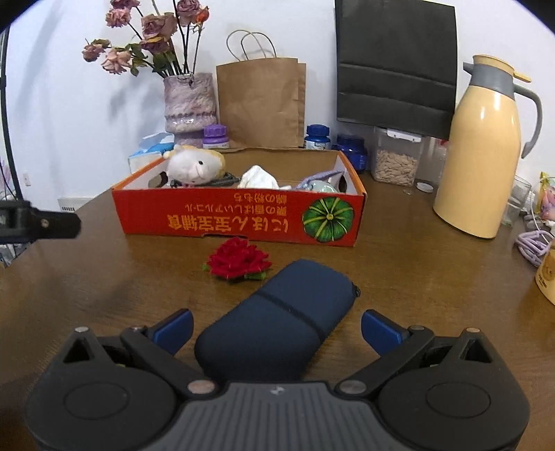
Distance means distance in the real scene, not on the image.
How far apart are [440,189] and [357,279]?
0.924ft

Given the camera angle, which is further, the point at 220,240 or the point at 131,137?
the point at 131,137

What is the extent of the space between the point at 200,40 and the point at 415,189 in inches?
26.52

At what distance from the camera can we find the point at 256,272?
25.3 cm

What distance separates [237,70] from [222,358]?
59.8 cm

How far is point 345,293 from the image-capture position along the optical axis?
21.0 cm

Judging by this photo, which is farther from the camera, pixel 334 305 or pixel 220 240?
pixel 220 240

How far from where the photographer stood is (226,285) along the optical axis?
9.94 inches

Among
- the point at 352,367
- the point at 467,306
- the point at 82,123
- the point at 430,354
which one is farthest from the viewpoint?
the point at 82,123

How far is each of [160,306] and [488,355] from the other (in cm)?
24.8

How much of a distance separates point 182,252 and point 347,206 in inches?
7.94

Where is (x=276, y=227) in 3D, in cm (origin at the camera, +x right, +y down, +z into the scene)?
(-0.3, -2.8, 30.3)

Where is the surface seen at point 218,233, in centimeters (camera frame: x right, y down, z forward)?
(-7.5, -2.1, 31.6)

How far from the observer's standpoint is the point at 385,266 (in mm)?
284

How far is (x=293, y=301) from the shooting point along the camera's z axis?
0.188 metres

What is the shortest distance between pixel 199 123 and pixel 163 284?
447 millimetres

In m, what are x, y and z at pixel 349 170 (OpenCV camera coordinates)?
(0.105, -0.117, 0.359)

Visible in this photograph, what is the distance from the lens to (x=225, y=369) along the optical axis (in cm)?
15.1

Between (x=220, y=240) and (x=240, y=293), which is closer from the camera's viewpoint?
(x=240, y=293)

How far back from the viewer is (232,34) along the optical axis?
48.2cm

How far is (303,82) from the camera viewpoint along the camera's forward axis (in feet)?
1.676

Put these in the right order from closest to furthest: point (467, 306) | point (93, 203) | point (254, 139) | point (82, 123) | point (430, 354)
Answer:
point (430, 354) < point (467, 306) < point (93, 203) < point (254, 139) < point (82, 123)

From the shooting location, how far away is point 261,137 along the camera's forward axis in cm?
55.8
